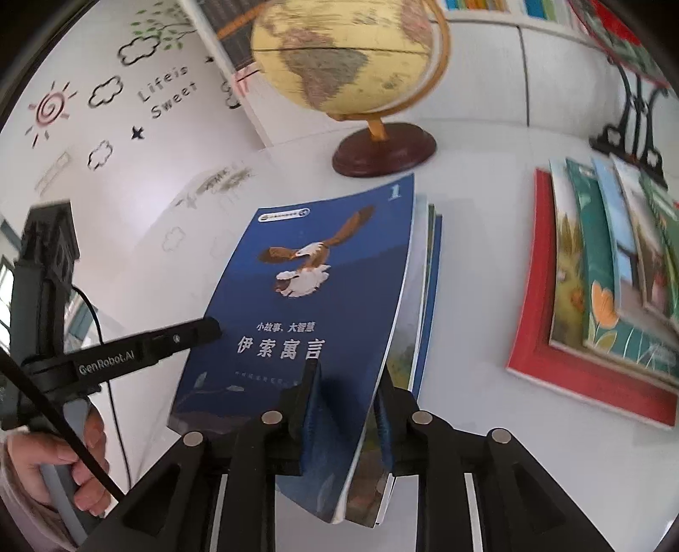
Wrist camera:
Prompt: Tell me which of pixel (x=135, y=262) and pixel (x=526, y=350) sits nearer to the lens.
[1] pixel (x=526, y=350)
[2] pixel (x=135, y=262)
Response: [1]

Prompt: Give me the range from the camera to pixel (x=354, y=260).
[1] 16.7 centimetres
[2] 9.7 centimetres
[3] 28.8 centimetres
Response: [1]

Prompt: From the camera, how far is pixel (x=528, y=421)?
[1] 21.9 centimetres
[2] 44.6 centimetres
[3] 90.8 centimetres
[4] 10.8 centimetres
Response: [4]

